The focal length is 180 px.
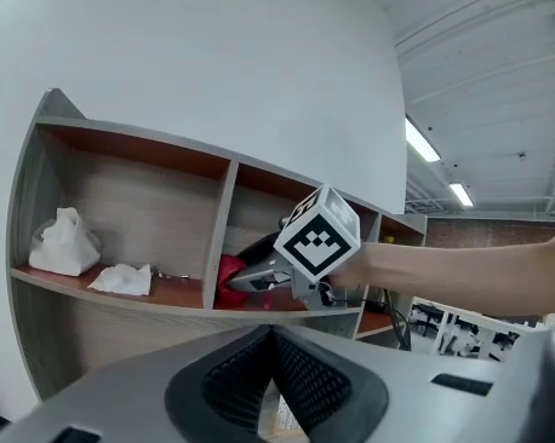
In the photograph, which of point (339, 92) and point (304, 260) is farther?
point (339, 92)

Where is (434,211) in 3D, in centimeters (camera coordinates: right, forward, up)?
(474.7, 454.8, 38.8)

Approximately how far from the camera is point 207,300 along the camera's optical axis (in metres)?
0.222

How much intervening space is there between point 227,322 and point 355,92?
0.779 m

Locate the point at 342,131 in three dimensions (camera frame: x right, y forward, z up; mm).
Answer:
(188, 492, 266)

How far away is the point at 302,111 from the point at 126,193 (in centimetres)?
43.8

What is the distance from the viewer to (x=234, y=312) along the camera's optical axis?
0.237m

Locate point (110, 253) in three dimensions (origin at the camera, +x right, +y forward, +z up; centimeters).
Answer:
(-31.0, 26.6, -5.4)

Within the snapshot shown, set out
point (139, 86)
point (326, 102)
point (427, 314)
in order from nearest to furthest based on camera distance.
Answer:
point (139, 86) → point (326, 102) → point (427, 314)

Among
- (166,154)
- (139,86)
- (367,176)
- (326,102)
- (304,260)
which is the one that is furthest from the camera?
(367,176)

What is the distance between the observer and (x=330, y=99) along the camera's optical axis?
0.478 m

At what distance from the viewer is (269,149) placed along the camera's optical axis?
15.66 inches

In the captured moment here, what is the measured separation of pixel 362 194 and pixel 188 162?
1.550ft

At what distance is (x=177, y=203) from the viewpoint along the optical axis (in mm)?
322

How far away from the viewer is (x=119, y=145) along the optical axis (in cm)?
21.5

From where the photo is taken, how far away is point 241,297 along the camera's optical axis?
0.271 meters

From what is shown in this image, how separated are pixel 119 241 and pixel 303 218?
1.097ft

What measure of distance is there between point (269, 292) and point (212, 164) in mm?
263

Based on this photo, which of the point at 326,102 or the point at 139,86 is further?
the point at 326,102

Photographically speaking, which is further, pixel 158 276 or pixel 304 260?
pixel 158 276

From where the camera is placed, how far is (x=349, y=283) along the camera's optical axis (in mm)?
228

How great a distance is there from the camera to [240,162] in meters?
0.241

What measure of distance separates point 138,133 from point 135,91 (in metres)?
0.216
